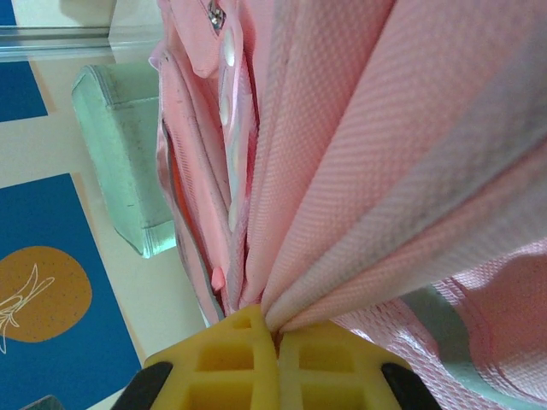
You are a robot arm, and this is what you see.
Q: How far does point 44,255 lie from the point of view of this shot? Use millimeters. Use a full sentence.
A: Point 44,255 has a depth from the camera of 577 mm.
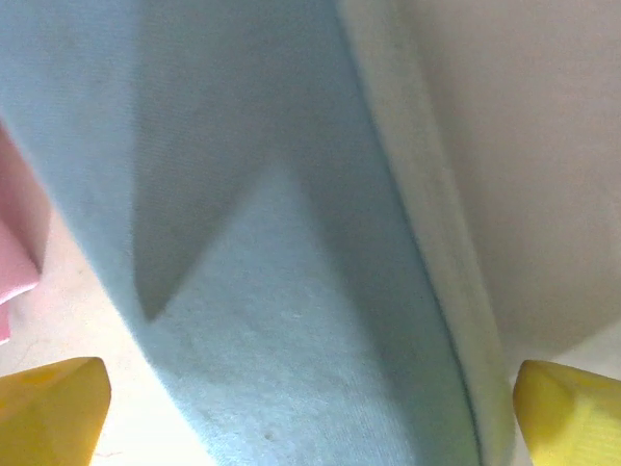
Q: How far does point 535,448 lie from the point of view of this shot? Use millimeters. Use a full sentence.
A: Point 535,448 has a depth from the camera of 88 mm.
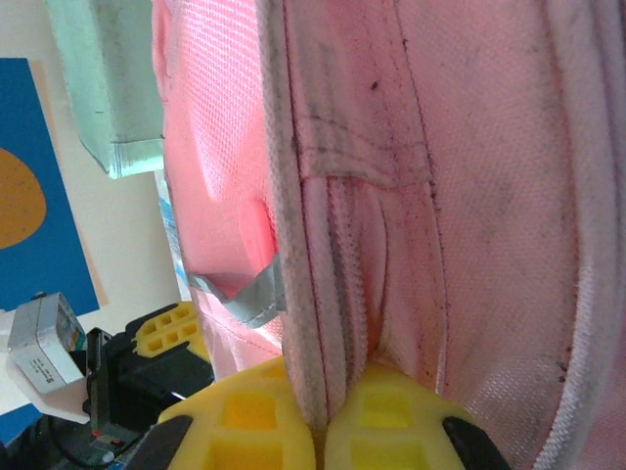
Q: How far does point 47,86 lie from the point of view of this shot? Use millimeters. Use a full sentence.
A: Point 47,86 has a depth from the camera of 578 mm.
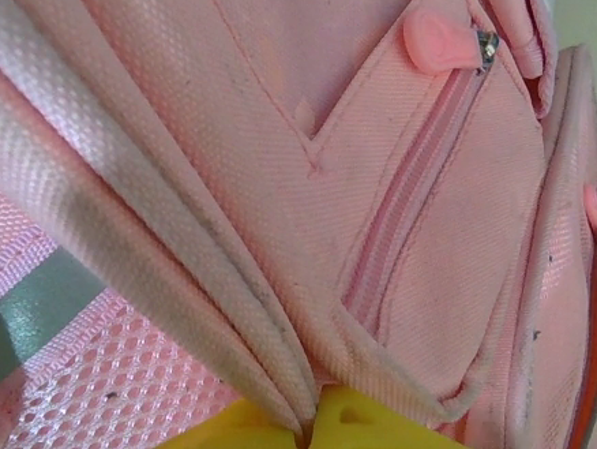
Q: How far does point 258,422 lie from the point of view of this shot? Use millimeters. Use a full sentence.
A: Point 258,422 has a depth from the camera of 79 mm.
